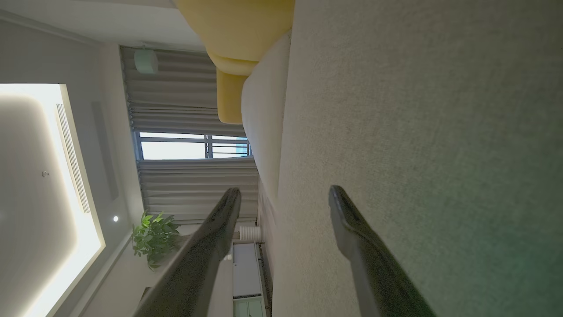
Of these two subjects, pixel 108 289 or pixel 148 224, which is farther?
pixel 148 224

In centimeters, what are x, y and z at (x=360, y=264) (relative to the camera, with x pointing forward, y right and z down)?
(6.8, 2.5, 2.8)

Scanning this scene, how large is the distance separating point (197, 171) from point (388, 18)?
13.238 ft

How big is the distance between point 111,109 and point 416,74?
164.86 inches

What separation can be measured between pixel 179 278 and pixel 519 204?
11.7 centimetres

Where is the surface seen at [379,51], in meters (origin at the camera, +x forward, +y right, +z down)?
(0.136, 0.062, -0.079)

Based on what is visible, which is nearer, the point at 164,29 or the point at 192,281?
the point at 192,281

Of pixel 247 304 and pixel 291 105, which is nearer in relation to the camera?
pixel 291 105

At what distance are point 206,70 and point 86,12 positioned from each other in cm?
183.5

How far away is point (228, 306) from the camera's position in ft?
8.733

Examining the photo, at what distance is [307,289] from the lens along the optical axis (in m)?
0.249

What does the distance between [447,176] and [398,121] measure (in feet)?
0.137

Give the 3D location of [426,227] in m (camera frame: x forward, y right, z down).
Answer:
(0.108, 0.073, 0.026)

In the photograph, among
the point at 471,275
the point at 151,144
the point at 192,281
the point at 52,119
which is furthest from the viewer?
the point at 151,144

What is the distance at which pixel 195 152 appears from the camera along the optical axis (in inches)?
152.12

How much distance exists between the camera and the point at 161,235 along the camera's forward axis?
10.573 ft

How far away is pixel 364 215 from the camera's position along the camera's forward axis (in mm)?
152

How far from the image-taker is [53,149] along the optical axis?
2321mm

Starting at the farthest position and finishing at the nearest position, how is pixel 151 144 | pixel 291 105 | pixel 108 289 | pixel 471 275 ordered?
pixel 151 144, pixel 108 289, pixel 291 105, pixel 471 275

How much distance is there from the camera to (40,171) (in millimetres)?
2156

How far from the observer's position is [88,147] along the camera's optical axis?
280.1 centimetres

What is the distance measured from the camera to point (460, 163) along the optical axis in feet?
0.302

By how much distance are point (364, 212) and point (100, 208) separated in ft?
13.023
